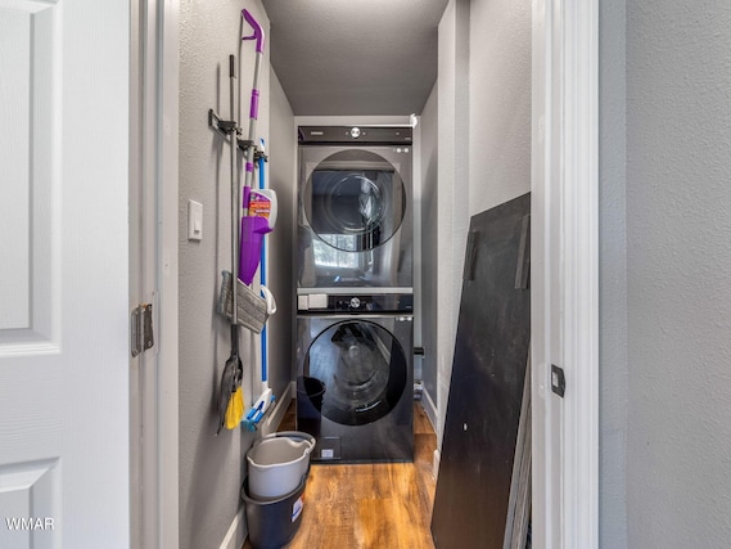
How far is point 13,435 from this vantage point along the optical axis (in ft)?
1.86

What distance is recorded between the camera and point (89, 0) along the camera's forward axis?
597 millimetres

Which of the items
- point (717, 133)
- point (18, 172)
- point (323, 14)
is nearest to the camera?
point (717, 133)

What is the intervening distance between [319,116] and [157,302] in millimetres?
2521

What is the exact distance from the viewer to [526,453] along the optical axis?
2.91 feet

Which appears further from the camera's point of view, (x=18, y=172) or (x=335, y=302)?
(x=335, y=302)

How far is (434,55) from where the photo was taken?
2.05m

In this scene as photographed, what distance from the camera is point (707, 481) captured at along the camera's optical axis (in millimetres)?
483

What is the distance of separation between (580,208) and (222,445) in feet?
4.39

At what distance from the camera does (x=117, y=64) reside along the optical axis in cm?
61

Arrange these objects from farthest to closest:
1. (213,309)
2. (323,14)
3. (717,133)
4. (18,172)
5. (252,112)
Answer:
(323,14) > (252,112) > (213,309) > (18,172) > (717,133)

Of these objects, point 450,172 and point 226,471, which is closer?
point 226,471

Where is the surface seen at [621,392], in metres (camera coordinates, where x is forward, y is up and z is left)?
(0.63, -0.23, -0.49)

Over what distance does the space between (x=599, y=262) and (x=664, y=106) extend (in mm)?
280

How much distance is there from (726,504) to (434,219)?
2.04m

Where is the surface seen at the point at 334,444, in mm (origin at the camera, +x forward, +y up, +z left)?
(1968, -1037, 190)

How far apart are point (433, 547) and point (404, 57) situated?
2.62m

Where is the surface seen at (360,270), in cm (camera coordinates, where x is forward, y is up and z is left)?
(206, 2, 3)

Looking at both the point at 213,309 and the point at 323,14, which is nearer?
the point at 213,309

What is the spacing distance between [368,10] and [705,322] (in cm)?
192

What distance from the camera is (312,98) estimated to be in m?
2.53

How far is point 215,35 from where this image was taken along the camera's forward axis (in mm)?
1114

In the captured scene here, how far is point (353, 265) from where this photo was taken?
206 centimetres
